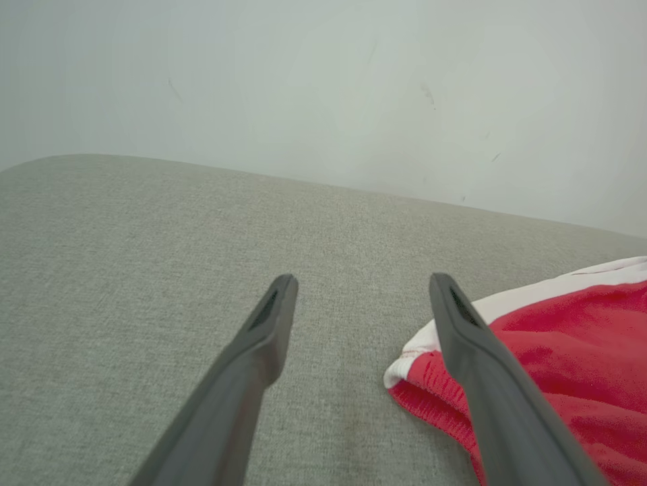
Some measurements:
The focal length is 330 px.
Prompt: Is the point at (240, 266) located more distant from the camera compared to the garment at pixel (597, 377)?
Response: yes

